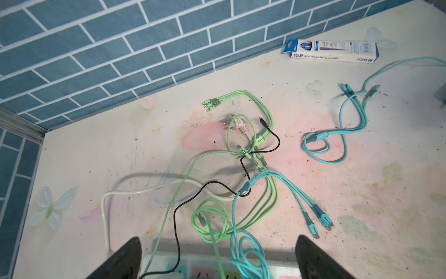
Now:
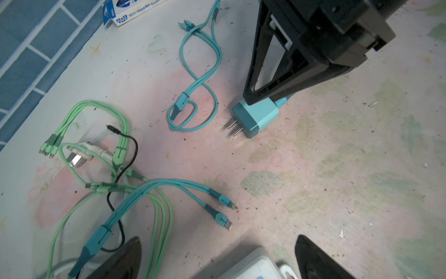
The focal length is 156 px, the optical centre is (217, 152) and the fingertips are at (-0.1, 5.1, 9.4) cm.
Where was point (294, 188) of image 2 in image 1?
[380, 249]
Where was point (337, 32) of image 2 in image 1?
out of view
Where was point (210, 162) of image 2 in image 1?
[320, 187]
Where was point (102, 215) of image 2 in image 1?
[227, 168]
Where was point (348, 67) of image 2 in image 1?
out of view
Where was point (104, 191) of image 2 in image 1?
[249, 157]
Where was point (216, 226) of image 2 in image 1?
[305, 230]
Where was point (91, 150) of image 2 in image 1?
[242, 125]
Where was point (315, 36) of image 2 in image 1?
out of view
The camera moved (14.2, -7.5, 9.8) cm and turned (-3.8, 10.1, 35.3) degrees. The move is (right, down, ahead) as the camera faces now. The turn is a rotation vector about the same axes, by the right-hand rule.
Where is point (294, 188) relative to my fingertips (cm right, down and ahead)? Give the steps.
Same point in image 1: (380, 249)
Lens distortion: small
With the camera's turn undone = (380, 249) rotated by (3.8, -10.1, -35.3) degrees = (347, 138)
Disparity in x = 347 - 294 = 53 px
Pixels from centre = 347 - 217 = 130 px
Depth = (focal length * move right - pixels from centre * move ahead) / disparity = (156 * 14.2 - 130 * 9.8) / 53 = (2215.2 - 1274) / 53 = 941.2 / 53 = 17.8 cm
Right of the camera ~ 8.9 cm
Down from the camera ~ 3.8 cm
From the fingertips = (right, down, depth) - fingertips = (8.9, 3.8, 17.8) - (-0.1, 5.1, 9.4) = (9.0, -1.3, 8.4) cm
If I closed now, would that point be between the fingertips? no
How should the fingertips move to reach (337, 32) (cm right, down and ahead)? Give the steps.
Same point in image 1: out of view, so can't triangulate
Depth ~ 9.6 cm
Right of the camera ~ 7.4 cm
Down from the camera ~ -6.9 cm
From the fingertips = (right, down, depth) - fingertips = (7.4, -6.9, 9.6) - (-0.1, 5.1, 9.4) = (7.5, -12.0, 0.2) cm
If I closed now, would that point be between the fingertips? no
